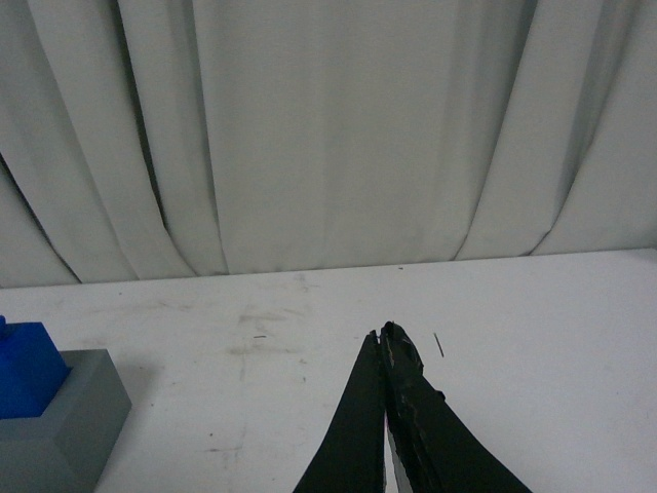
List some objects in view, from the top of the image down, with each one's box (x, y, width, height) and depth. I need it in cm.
1. blue block: [0, 315, 70, 104]; 30.1 cm
2. gray box: [0, 349, 131, 144]; 30.1 cm

